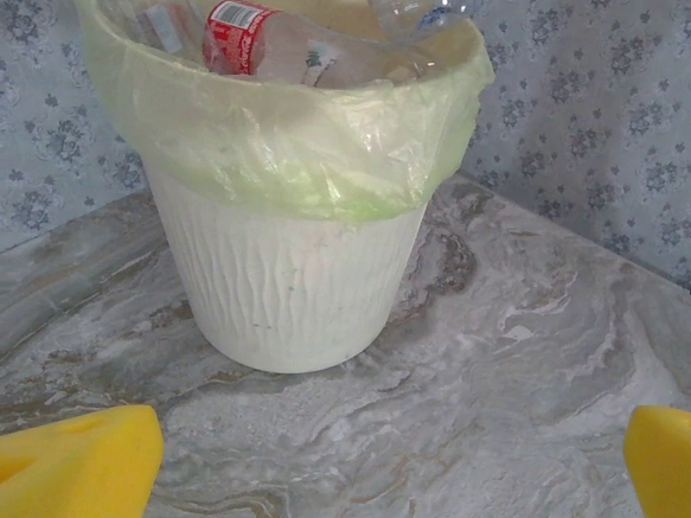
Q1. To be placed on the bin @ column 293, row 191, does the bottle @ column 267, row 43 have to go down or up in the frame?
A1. down

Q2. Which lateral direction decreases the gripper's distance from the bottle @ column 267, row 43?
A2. left

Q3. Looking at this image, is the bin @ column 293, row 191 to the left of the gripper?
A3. yes

